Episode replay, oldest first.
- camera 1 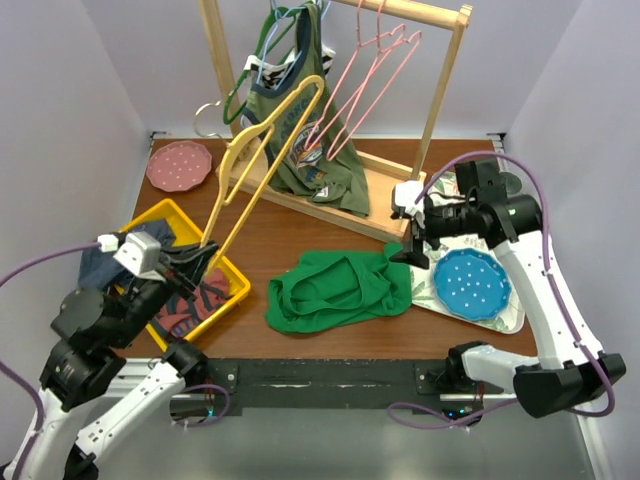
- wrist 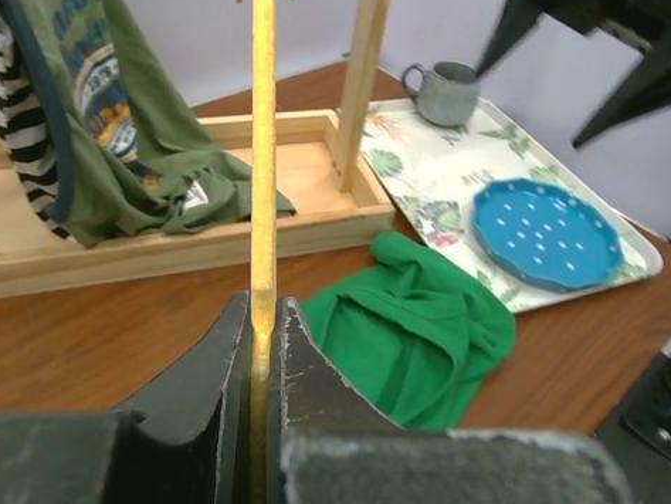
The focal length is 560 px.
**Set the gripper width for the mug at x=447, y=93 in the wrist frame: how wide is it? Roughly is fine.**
116 millimetres.

